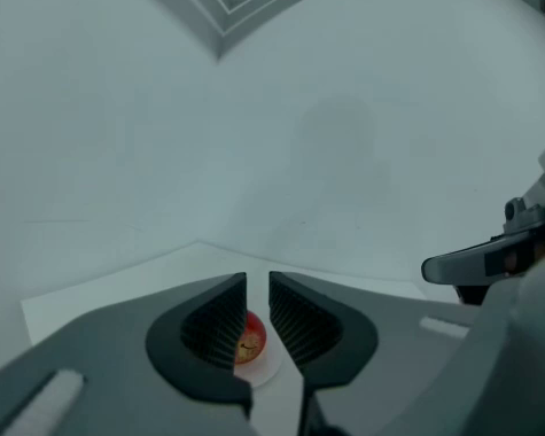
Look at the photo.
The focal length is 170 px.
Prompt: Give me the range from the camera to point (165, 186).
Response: 49.8 centimeters.

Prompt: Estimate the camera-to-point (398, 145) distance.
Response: 45.0 centimeters.

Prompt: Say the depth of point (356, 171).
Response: 50.2 centimeters.

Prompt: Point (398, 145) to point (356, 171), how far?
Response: 16.6 centimeters.

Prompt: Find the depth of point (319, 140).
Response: 51.6 centimeters.

